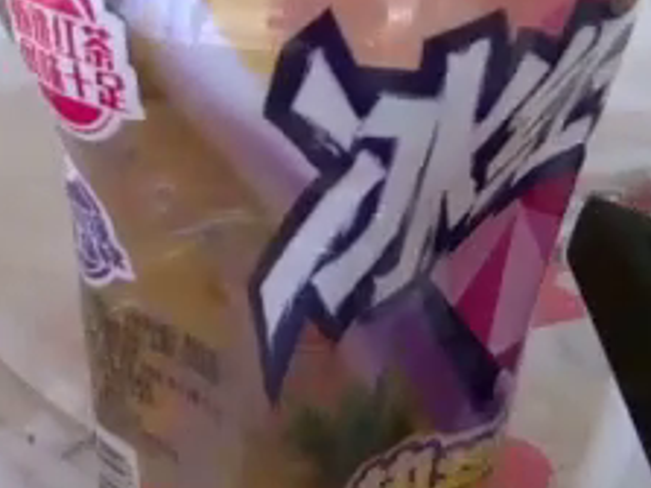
What's the 3D distance the spot at <392, 305> to the spot at <640, 100>, in cm? Answer in JSON.
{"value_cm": 19.0}
Who's closer to the camera, the spot at <585, 407> or the spot at <640, 100>? Answer in JSON.
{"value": "spot at <585, 407>"}
Nearer to camera: the spot at <608, 480>, or the spot at <550, 381>? Answer in JSON.
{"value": "spot at <608, 480>"}
Tell me the distance from the camera to the spot at <392, 305>. Report lengths in cm. Answer in JSON.
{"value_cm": 9.0}
Could you tell me how far apart the spot at <585, 407> and the spot at <608, 480> really are, in cm? Answer in JSON.
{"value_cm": 2.7}
